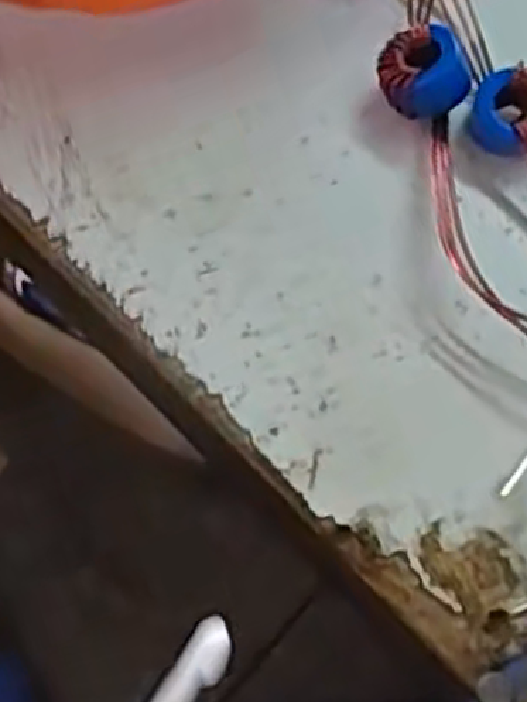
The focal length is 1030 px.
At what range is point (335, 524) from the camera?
1.020 feet

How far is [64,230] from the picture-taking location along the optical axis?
0.331 m

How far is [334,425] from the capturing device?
31.9 cm

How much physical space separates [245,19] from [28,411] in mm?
725

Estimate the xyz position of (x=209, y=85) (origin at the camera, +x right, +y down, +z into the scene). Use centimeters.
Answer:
(-1.9, -9.5, 35.7)

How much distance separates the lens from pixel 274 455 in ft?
1.034

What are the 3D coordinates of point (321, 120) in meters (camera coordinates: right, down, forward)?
(0.020, -0.081, 0.354)

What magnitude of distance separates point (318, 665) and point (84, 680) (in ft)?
0.727

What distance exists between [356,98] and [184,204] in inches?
2.94

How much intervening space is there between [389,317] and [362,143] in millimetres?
64

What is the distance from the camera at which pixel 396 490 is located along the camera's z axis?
314 mm

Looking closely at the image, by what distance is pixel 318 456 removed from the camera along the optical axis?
0.315 metres

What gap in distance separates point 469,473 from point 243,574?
713 millimetres

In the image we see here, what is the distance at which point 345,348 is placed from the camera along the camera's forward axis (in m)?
0.327

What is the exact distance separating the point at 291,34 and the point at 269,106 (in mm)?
34

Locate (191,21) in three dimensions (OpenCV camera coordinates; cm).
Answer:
(-2.6, -12.1, 36.5)

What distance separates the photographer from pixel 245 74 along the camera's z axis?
0.359 meters

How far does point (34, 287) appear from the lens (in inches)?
30.58
